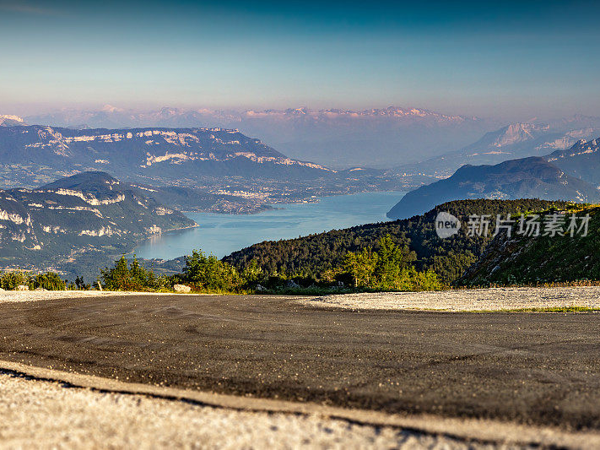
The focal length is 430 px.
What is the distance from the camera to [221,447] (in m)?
5.85

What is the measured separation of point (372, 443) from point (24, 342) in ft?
40.5

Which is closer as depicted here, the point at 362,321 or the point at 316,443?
the point at 316,443

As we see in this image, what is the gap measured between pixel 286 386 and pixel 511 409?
13.5ft

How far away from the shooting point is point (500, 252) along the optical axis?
45556 mm

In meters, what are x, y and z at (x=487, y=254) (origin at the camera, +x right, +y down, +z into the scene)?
(20.79, 3.31, 48.05)

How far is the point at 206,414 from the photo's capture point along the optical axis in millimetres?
7111

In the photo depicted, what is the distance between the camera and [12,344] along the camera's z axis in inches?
515

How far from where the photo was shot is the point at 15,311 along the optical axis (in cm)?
1929

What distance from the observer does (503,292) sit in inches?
1057

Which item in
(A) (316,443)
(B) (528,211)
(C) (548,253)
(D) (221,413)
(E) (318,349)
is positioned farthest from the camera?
(B) (528,211)

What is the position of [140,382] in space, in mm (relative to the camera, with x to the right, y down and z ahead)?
(-3538, 3482, 9292)

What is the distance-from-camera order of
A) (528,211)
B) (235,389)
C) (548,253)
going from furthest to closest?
(528,211), (548,253), (235,389)

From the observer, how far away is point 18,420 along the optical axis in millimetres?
6982

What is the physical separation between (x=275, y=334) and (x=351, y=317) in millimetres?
5021

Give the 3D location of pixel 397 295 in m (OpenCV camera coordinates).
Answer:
(6.20, 4.56, 27.50)

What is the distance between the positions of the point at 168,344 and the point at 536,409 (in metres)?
9.61

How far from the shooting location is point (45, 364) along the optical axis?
1103 cm

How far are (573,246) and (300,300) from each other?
86.7 ft

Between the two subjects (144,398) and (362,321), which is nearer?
(144,398)

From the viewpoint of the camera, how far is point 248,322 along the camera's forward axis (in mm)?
16452

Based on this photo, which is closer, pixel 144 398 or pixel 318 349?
pixel 144 398

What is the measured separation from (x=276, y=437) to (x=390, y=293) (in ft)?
81.6
